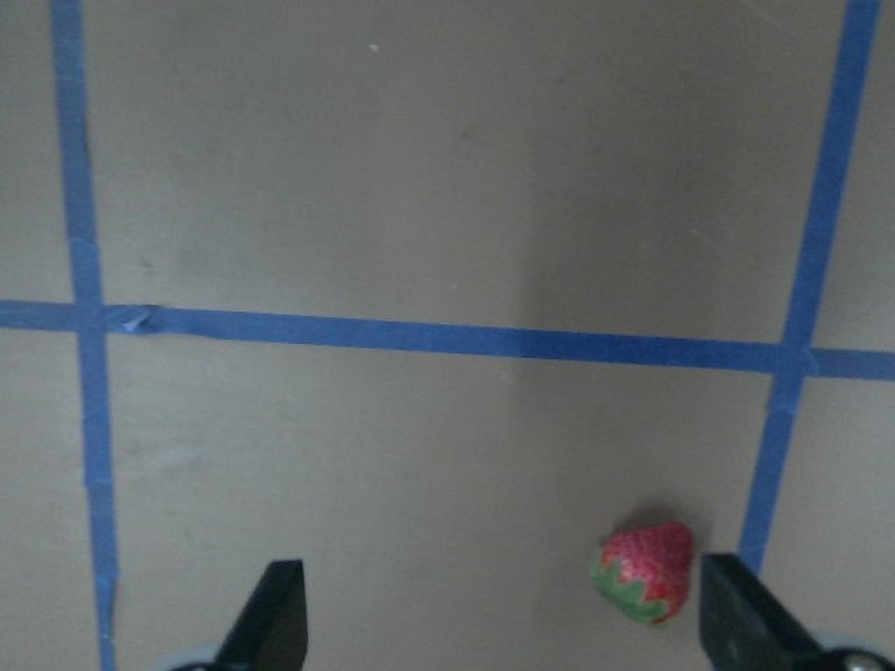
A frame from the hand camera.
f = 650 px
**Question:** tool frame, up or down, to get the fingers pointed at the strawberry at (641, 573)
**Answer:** Down.

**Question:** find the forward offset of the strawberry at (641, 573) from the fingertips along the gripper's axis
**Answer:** 1.8 inches forward.

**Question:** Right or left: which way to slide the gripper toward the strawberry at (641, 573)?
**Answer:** Right!

